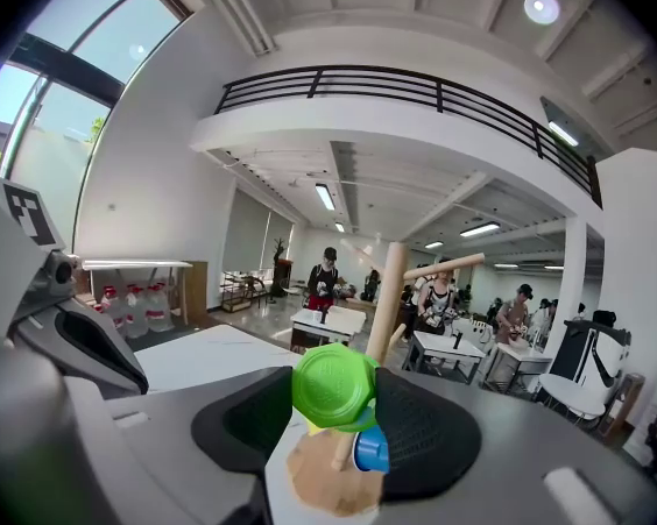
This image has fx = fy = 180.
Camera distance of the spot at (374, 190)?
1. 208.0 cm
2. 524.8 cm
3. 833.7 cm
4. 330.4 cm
4
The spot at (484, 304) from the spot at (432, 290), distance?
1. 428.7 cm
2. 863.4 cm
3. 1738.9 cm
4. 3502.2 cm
1
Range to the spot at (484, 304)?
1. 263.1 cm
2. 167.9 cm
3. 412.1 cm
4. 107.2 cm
3
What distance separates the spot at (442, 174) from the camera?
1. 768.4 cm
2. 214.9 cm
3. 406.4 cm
2
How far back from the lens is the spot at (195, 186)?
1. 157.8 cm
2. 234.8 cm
2
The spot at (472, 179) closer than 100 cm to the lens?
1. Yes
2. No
2
